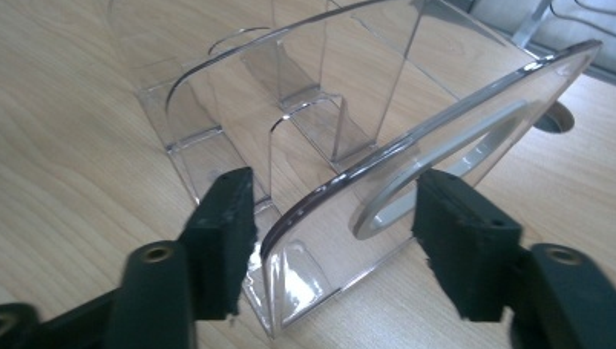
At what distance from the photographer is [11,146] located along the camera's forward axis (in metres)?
0.25

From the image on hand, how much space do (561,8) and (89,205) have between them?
6.819 ft

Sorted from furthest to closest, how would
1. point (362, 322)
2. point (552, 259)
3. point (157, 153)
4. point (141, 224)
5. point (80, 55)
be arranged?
point (80, 55) → point (157, 153) → point (141, 224) → point (362, 322) → point (552, 259)

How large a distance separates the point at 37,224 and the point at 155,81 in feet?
0.49

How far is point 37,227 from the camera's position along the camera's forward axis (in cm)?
21.7

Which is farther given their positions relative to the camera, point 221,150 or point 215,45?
point 215,45

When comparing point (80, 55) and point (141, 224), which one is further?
point (80, 55)

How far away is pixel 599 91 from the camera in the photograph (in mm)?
321

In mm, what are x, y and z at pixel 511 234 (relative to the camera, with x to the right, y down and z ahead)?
(41, 12, 68)

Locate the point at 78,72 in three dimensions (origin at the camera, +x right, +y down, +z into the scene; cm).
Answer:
(-21.0, -9.4, 30.1)

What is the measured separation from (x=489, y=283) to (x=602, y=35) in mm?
1991

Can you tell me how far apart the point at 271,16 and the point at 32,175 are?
10.63 inches

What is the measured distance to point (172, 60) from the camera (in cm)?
31.7

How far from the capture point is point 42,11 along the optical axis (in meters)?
0.35

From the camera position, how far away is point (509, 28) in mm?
1437

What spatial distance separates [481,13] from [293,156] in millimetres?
1638

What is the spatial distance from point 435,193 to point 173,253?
0.207 ft

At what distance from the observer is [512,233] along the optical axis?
0.07 m

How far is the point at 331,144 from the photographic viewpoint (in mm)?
266

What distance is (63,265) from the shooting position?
204mm

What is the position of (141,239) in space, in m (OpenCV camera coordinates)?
(-0.108, 0.042, 0.216)

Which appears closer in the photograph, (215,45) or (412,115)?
(412,115)

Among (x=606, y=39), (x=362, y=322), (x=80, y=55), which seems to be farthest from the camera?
(x=606, y=39)
